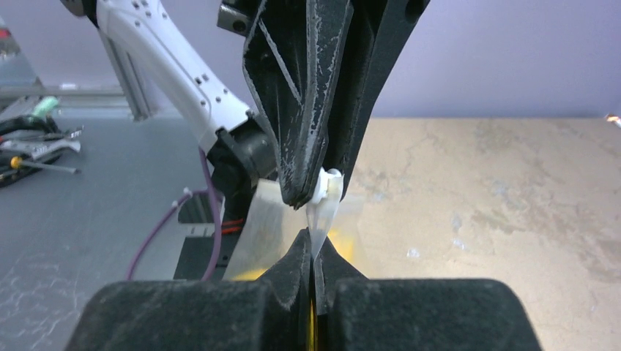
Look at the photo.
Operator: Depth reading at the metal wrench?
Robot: The camera is separated from the metal wrench by 52.9cm.
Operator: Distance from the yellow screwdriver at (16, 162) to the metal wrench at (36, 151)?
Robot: The yellow screwdriver at (16, 162) lies at a distance from the metal wrench at (36, 151) of about 3.2cm.
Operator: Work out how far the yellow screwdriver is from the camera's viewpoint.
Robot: Along the camera's viewing axis, the yellow screwdriver is 51.2cm out.
